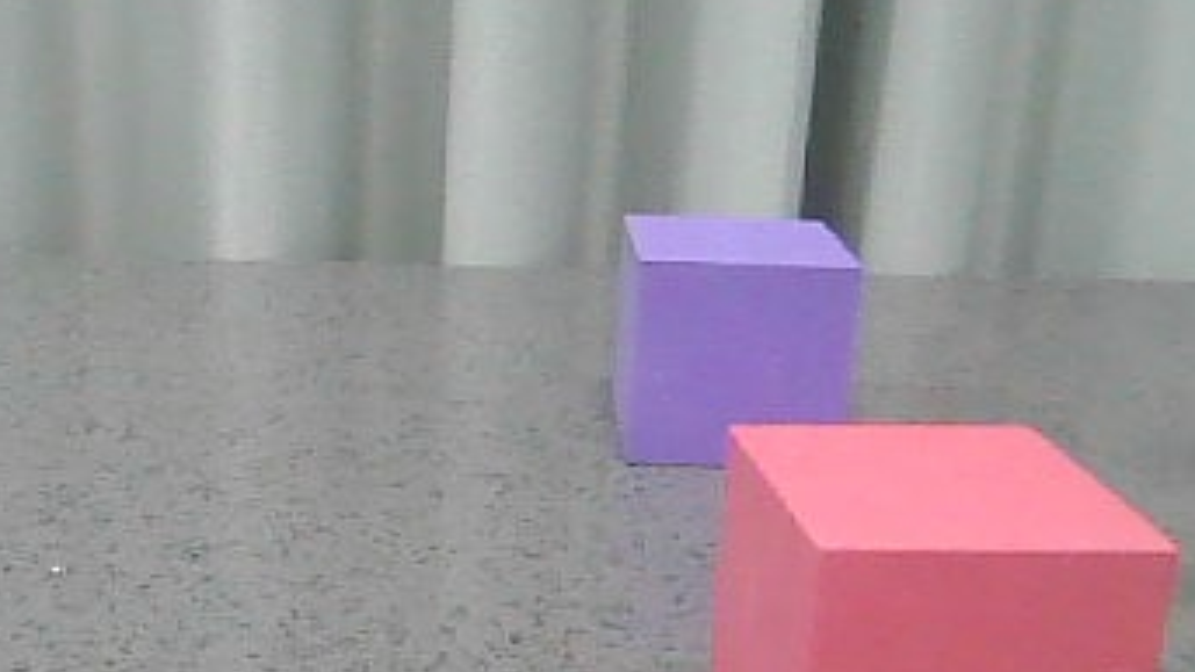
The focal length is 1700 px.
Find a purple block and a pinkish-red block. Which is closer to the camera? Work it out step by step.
Purple block: pixel (743, 304), depth ≈ 46.6 cm
Pinkish-red block: pixel (942, 607), depth ≈ 27.9 cm
Comparison: 27.9 < 46.6
Closer to the camera: pinkish-red block
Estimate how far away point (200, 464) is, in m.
0.476
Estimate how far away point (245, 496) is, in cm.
45.4
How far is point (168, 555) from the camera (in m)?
0.416
